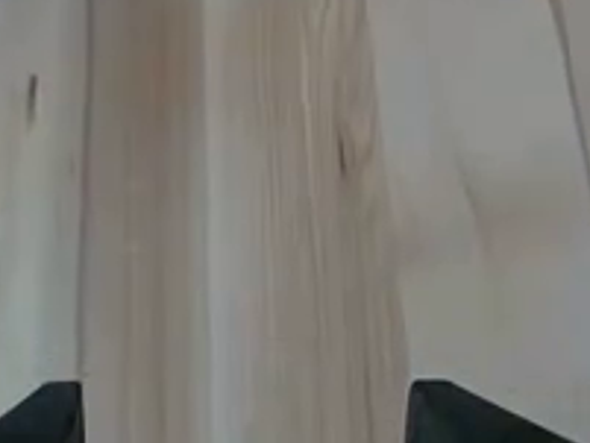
From this vantage point, how far off is the spot at (x=206, y=441)? [cm] Reply in plain English.
It's roughly 20.8 centimeters from the lens.
Please tell me the depth of the spot at (x=186, y=332) as seen from the camera. [cm] Reply in plain English.
Close to 22.1 centimeters.
How far are the spot at (x=206, y=441) and the spot at (x=374, y=77) from each other? [cm] Reply in plain English.
Roughly 10.0 centimeters in a straight line.
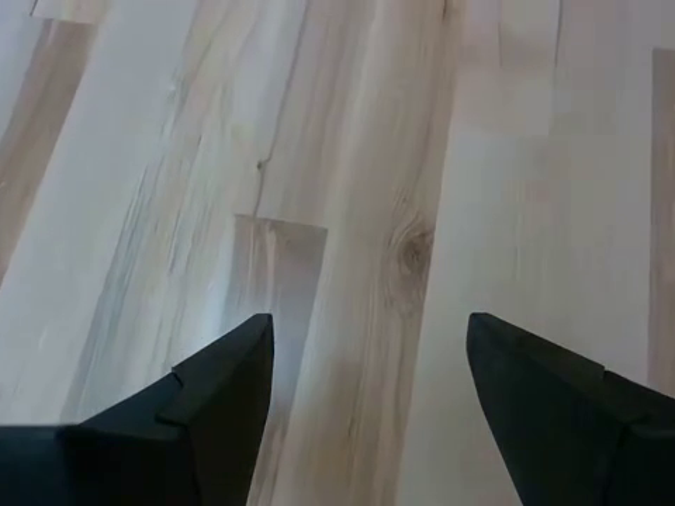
From this vantage point, how far off is the spot at (x=588, y=72)? [cm] Reply in plain English.
It's roughly 21.1 centimeters from the lens.
Please tell me the depth of the spot at (x=428, y=75) as seen from the camera. [cm] Reply in plain English.
Close to 21.2 centimeters.
How far are the spot at (x=307, y=218) and the spot at (x=206, y=153) from each other? [cm] Reply in plain English.
Roughly 5.5 centimeters in a straight line.
